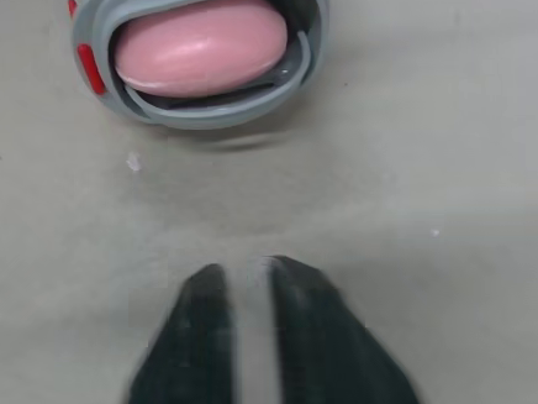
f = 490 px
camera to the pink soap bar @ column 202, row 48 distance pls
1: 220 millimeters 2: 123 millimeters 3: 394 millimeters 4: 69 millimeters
2
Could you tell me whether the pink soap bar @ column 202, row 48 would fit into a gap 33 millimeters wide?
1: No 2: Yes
2
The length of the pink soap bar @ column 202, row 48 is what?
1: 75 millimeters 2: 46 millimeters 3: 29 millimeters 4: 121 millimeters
2
